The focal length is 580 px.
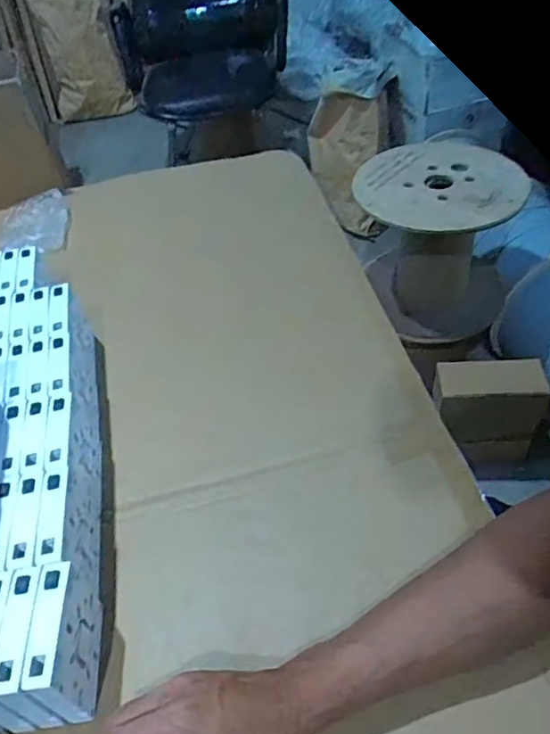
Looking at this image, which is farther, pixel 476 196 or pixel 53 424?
pixel 476 196

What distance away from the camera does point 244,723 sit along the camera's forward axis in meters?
0.373

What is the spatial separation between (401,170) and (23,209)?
29.62 inches

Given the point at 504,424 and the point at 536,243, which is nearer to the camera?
the point at 504,424

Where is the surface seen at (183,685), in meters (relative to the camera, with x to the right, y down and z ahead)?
(-0.061, 0.210, 0.384)

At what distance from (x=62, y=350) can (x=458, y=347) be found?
974 millimetres

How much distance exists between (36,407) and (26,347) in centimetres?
8.9

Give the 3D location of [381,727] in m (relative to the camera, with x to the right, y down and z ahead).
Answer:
(0.075, 0.254, 0.410)

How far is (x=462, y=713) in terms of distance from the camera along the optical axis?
407 millimetres

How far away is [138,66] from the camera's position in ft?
7.342

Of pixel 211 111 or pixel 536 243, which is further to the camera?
pixel 211 111

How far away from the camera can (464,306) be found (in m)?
1.325

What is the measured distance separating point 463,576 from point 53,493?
322 mm

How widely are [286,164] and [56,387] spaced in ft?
2.056

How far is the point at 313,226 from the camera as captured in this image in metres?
1.171

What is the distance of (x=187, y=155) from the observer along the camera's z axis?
2.355m

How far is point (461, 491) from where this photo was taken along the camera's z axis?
1.736 feet

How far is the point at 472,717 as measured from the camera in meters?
0.405

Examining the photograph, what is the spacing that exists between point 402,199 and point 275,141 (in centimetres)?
169.3

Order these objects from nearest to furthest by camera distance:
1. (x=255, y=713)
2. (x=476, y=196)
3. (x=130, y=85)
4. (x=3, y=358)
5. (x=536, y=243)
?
1. (x=255, y=713)
2. (x=3, y=358)
3. (x=476, y=196)
4. (x=536, y=243)
5. (x=130, y=85)

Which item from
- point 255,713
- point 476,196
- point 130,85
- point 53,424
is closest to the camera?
point 255,713

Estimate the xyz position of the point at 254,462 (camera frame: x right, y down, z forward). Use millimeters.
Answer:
(-21, 96, 584)

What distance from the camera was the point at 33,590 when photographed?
1.376ft
